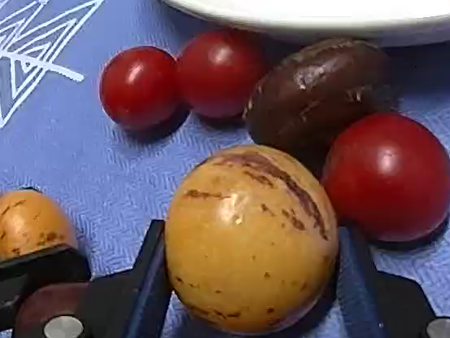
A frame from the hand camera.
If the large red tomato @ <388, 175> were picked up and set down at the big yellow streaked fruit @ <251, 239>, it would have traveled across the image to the left.
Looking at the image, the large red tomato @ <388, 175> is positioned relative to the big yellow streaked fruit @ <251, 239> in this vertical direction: up.
